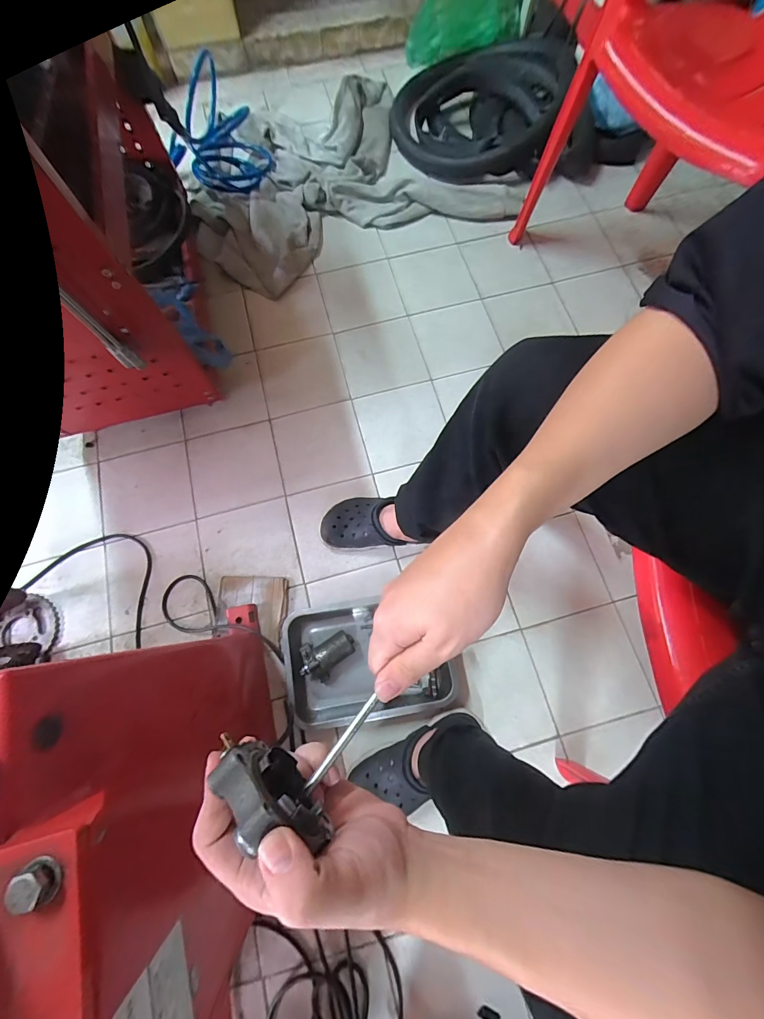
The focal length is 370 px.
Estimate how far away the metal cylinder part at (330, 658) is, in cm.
71.6
